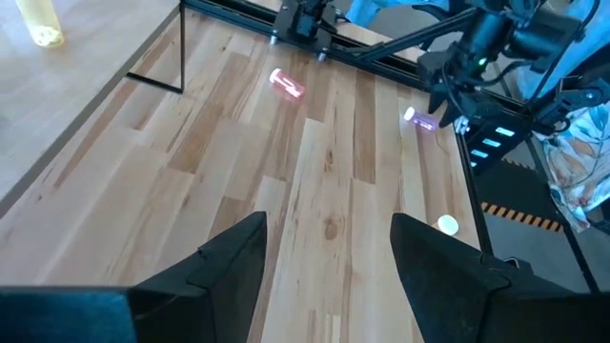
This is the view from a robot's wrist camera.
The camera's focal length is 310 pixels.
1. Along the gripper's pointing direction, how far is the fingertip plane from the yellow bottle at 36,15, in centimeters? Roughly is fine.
approximately 19cm
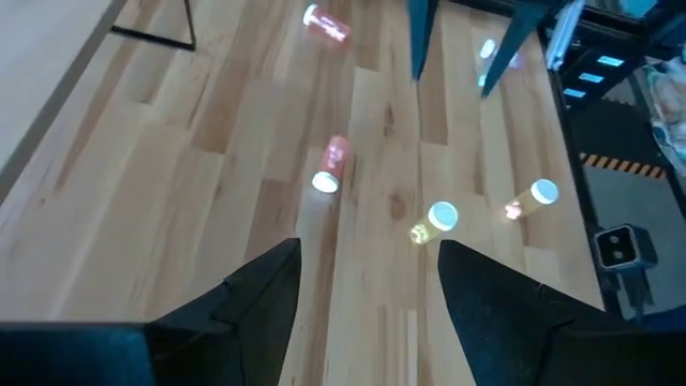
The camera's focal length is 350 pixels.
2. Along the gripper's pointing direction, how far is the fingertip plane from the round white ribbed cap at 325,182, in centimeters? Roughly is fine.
approximately 25cm
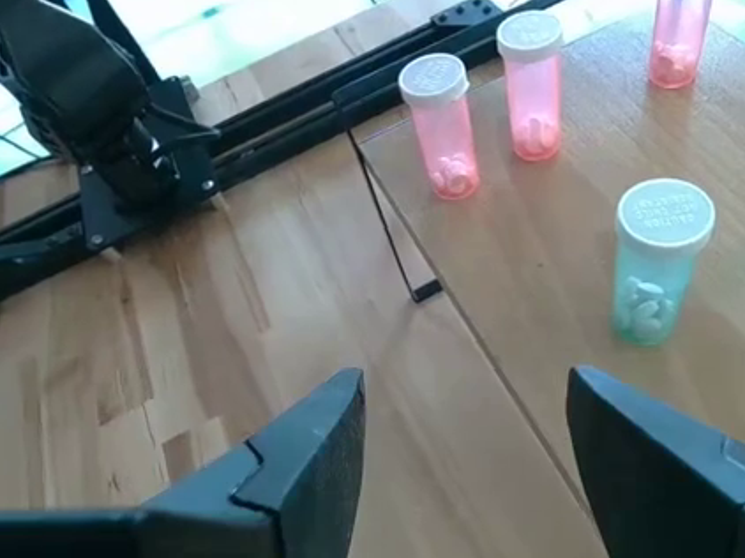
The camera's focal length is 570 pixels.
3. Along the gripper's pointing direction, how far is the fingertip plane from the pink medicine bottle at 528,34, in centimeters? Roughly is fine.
approximately 15cm
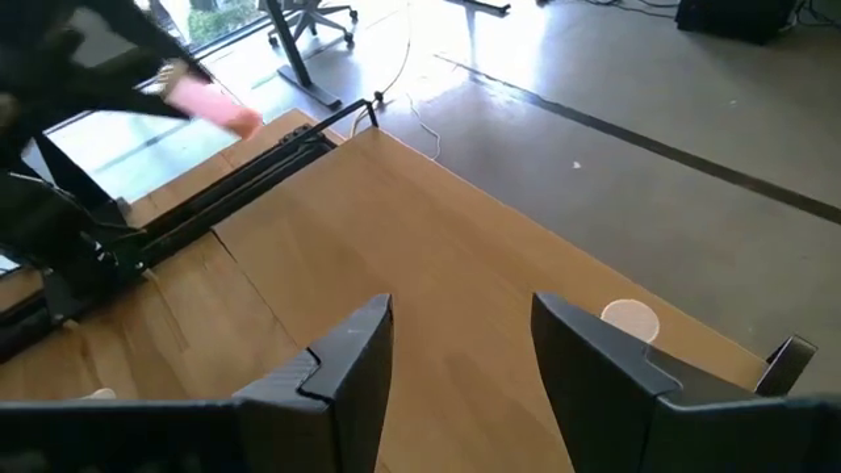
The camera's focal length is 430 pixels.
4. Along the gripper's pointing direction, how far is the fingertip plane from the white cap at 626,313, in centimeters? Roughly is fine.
approximately 9cm
